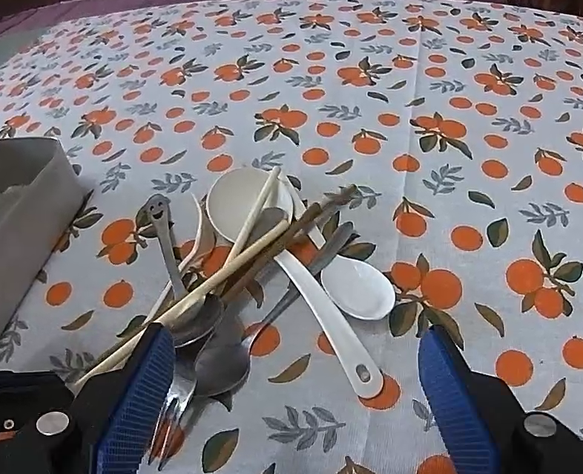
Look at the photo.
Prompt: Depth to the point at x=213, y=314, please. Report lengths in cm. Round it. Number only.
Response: 25

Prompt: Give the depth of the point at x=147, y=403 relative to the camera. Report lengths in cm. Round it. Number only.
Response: 9

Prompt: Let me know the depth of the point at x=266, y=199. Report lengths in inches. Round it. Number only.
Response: 12

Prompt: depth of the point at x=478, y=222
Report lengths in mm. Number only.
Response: 286

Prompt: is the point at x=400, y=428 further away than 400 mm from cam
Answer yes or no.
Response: no

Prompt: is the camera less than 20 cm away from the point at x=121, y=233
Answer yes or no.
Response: no

